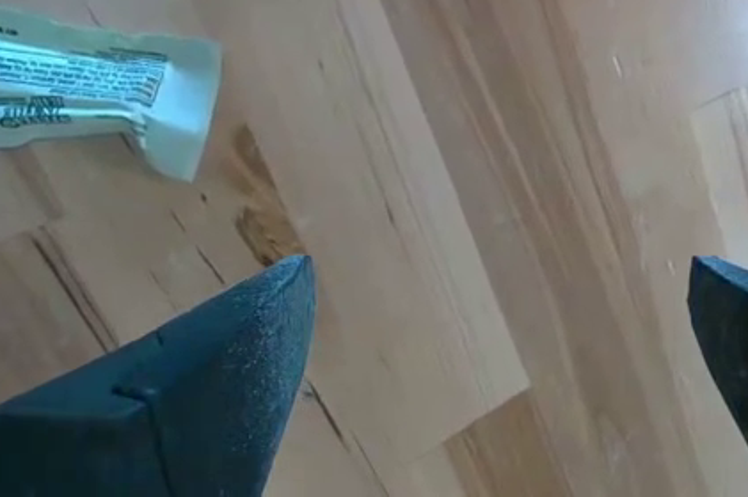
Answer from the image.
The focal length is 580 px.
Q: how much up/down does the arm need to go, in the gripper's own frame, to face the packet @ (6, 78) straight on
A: up: 3.3 cm
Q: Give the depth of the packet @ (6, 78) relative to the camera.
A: about 12.0 cm
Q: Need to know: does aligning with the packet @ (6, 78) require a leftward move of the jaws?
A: yep
